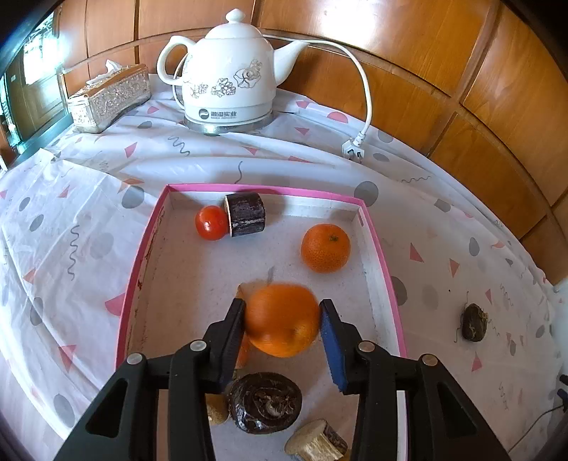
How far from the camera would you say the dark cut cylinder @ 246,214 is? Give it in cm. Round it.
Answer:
16 centimeters
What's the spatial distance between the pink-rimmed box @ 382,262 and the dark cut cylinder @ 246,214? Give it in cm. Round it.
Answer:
12 centimeters
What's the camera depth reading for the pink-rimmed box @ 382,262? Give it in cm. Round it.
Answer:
17 centimeters
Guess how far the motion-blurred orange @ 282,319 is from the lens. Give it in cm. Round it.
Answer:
10 centimeters
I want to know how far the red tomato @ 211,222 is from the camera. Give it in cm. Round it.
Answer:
16 centimeters
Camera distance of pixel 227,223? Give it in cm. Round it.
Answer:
17 centimeters
